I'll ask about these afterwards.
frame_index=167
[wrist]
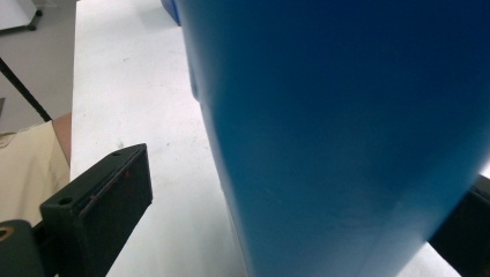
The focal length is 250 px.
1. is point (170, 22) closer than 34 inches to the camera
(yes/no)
yes
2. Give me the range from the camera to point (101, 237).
2.6 inches
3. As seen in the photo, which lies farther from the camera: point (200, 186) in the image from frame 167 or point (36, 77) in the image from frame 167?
point (36, 77) in the image from frame 167
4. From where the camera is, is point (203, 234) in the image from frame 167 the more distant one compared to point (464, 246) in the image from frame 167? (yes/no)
yes
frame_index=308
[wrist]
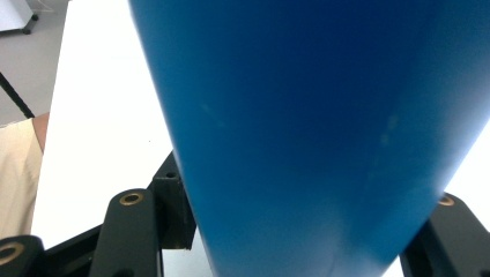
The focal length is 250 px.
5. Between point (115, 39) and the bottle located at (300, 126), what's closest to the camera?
the bottle located at (300, 126)
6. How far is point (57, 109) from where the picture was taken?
9.1 inches
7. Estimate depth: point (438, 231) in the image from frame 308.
2.4 inches
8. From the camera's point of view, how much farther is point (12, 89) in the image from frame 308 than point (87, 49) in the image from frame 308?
12.9 inches
